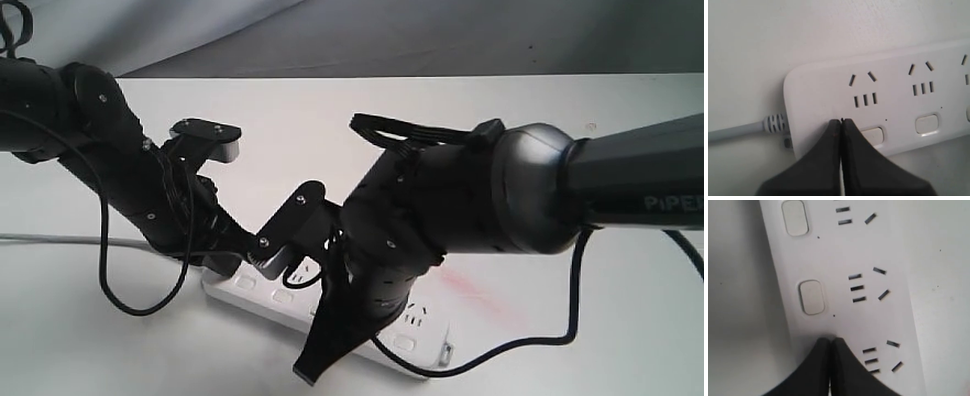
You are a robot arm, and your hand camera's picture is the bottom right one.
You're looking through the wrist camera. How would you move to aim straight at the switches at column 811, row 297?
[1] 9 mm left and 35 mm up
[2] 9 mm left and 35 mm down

1

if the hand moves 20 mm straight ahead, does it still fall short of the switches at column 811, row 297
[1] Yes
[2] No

2

